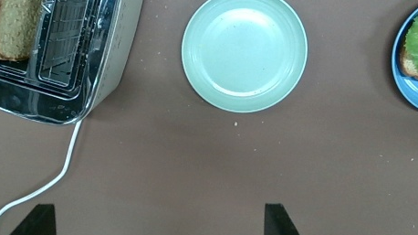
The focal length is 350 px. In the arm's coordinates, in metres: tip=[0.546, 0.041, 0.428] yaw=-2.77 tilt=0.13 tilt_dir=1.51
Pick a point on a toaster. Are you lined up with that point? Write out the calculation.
Toaster: pixel (118, 1)
Where the gripper would land: (191, 61)
Error right in the picture ≈ -0.076 m
Error up in the picture ≈ 0.097 m
Picture right, in the arm's axes = (cos(yaw), sin(yaw)) = (cos(-2.77), sin(-2.77)) = (-0.932, -0.363)
Picture up, in the arm's axes = (-sin(yaw), cos(yaw)) = (0.363, -0.932)
Move = error right × picture right + error up × picture up = -0.076 × (-0.932, -0.363) + 0.097 × (0.363, -0.932) = (0.106, -0.063) m
New position = tip + move = (0.546, 0.041) + (0.106, -0.063) = (0.652, -0.022) m
Length of the move = √(0.106² + (-0.063)²) = 0.123 m
Lined up (within 0.02 m)? 0.123 ≥ 0.02, so no
